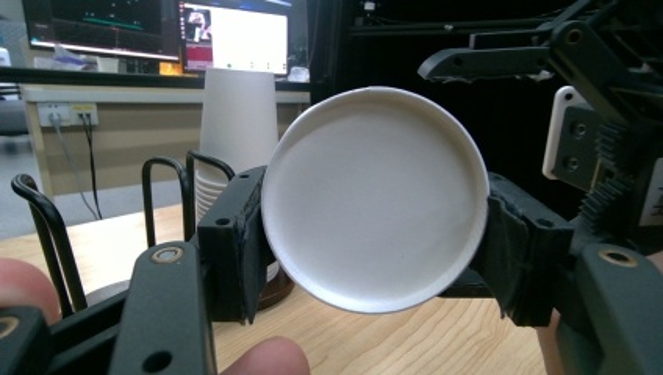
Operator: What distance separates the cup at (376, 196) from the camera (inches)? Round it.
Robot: The camera is 4 inches from the cup at (376, 196).
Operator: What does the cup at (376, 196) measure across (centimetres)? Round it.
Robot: I'd say 6 centimetres.
